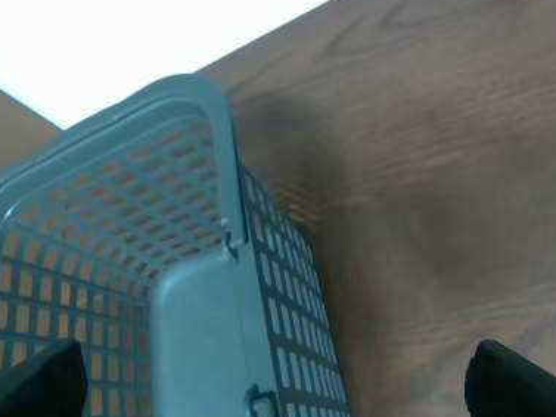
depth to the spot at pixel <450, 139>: 0.559 m
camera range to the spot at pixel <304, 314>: 0.415 m
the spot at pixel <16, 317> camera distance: 0.455 m
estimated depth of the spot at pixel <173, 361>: 0.592 m
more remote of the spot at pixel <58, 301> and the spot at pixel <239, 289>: the spot at pixel <58, 301>
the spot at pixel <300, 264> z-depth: 0.470 m
